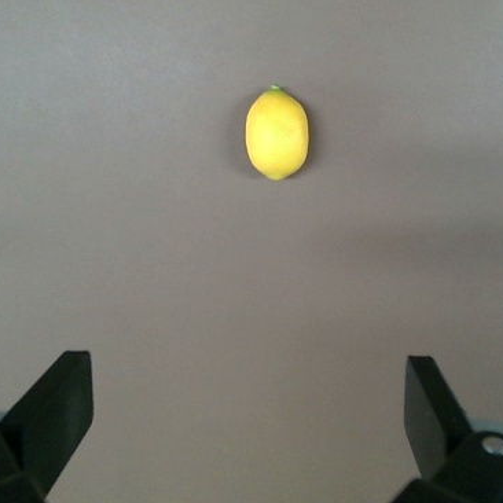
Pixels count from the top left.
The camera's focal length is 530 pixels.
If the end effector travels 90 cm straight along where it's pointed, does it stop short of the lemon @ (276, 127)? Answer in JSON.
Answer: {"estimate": false}
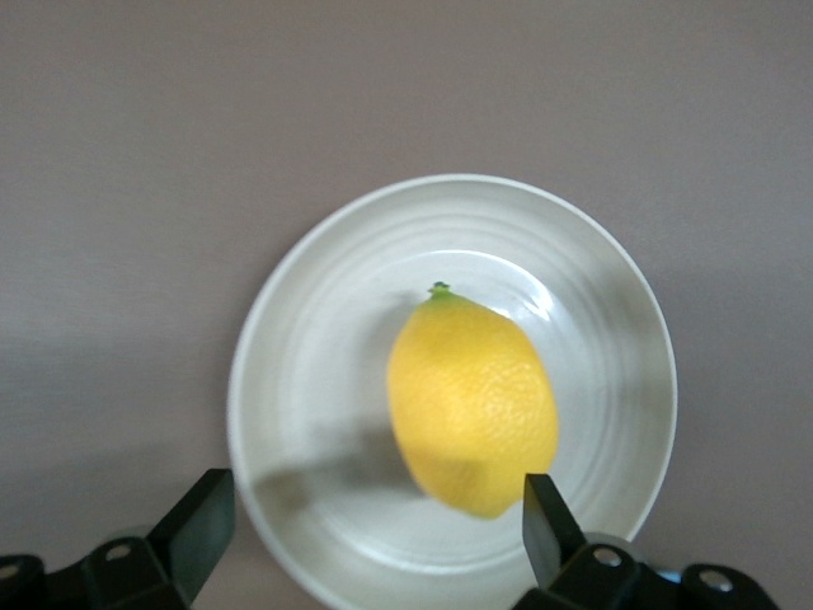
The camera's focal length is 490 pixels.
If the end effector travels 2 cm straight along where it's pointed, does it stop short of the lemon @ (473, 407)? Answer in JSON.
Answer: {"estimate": false}
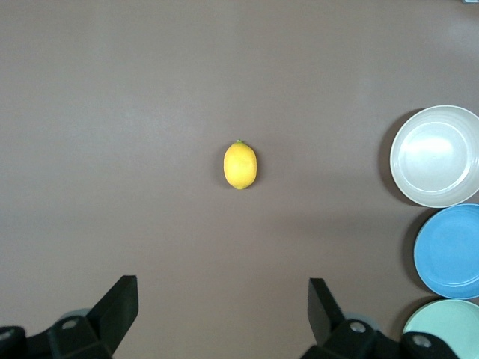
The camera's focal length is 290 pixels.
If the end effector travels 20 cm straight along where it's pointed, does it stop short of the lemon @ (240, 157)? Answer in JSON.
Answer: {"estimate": true}
